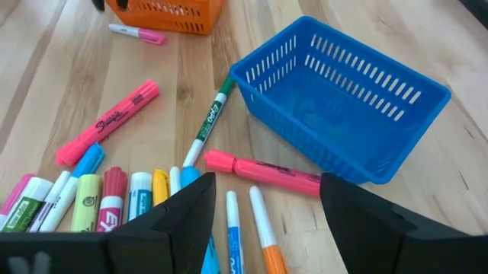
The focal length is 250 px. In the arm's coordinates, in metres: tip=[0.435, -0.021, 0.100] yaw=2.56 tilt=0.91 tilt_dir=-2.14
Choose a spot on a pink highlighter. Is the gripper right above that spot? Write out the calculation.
Pink highlighter: at (263, 174)
Spot straight below the gripper: (259, 228)
Offset right in the picture ≈ 0.005 m
Offset up in the picture ≈ 0.045 m
Picture right, in the arm's axes = (cos(yaw), sin(yaw)) = (cos(2.56), sin(2.56)) = (-0.836, 0.549)
Picture up, in the arm's axes = (-sin(yaw), cos(yaw)) = (-0.549, -0.836)
Move = offset right × picture right + offset up × picture up = 0.005 × (-0.836, 0.549) + 0.045 × (-0.549, -0.836) = (-0.029, -0.035) m
New position = tip + move = (0.435, -0.021) + (-0.029, -0.035) = (0.406, -0.056) m
Length of the move = √((-0.029)² + (-0.035)²) = 0.045 m
Lined up (within 0.02 m)? 0.045 ≥ 0.02, so no
